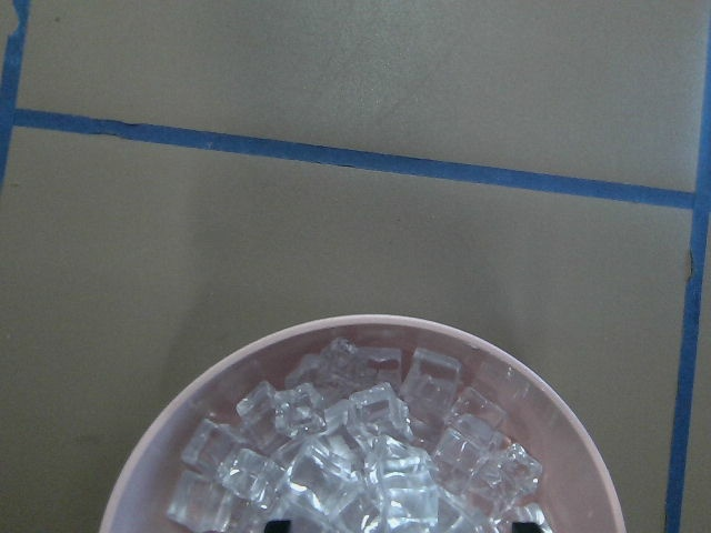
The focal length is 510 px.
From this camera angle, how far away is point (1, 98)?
0.286m

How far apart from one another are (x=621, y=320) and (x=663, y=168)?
3.71 inches

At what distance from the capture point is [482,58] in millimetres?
301

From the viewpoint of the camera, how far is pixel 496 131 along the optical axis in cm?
30.0

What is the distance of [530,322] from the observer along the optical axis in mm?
298

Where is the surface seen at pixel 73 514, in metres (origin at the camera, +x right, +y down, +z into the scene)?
(-0.156, 0.137, 0.281)

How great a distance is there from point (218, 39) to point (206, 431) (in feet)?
0.702

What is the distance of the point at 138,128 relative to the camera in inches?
11.40

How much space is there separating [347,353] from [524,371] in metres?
0.083

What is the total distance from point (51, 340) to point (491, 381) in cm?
23.6

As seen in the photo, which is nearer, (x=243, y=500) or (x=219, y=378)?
(x=219, y=378)

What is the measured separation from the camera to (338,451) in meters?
0.234

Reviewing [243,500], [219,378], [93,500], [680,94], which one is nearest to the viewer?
[219,378]

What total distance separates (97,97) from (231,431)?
0.200 metres

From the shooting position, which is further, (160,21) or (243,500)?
(160,21)

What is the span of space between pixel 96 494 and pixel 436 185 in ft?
0.842

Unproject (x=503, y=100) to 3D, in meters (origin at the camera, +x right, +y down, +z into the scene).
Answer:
(0.086, -0.096, 0.301)

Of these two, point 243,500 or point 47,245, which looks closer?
point 243,500

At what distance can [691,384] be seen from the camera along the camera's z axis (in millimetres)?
302

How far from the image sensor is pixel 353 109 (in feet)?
0.972

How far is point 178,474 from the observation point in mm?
234

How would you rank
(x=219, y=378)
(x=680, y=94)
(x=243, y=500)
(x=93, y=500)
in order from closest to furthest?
(x=219, y=378) → (x=243, y=500) → (x=93, y=500) → (x=680, y=94)

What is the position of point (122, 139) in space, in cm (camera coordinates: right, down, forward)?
(-13.2, -7.1, 28.9)
